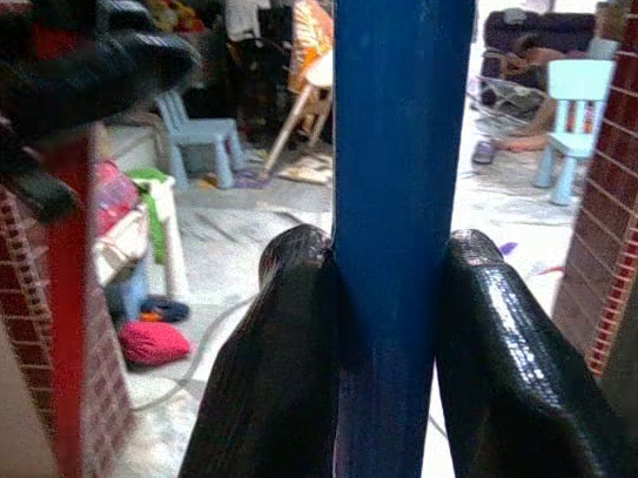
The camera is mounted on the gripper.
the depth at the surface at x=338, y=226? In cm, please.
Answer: About 7.9 cm.
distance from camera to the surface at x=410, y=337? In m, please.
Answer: About 0.084 m.
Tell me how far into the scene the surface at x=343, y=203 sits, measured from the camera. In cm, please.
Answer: About 7.7 cm.
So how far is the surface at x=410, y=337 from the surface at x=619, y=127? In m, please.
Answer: About 0.777 m.
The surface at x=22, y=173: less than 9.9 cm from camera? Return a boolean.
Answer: False
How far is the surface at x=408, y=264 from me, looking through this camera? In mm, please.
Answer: About 78 mm.
